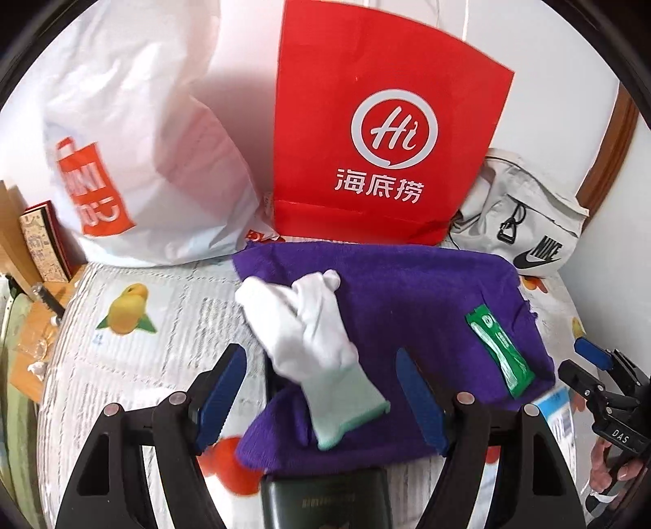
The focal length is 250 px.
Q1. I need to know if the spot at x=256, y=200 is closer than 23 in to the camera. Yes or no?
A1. yes

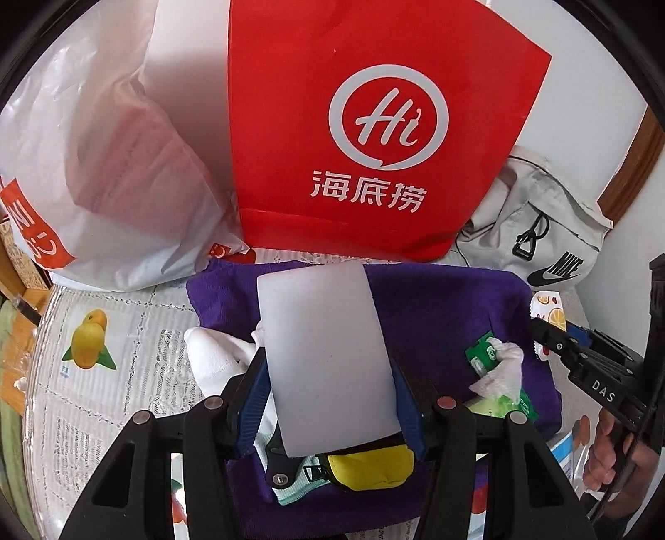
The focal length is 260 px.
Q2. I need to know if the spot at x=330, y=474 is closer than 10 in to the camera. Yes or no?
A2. yes

